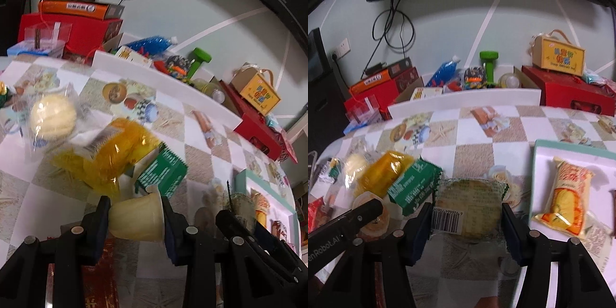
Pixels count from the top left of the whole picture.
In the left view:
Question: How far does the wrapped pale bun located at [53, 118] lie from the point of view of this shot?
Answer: approximately 14.2 centimetres

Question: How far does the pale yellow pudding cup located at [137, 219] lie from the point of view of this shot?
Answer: approximately 9.7 centimetres

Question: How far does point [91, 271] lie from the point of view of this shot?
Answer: approximately 10.1 centimetres

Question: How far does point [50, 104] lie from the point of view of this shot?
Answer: approximately 14.0 centimetres

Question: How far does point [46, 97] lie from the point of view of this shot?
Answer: approximately 14.0 centimetres

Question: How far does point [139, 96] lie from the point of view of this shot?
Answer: approximately 26.5 centimetres

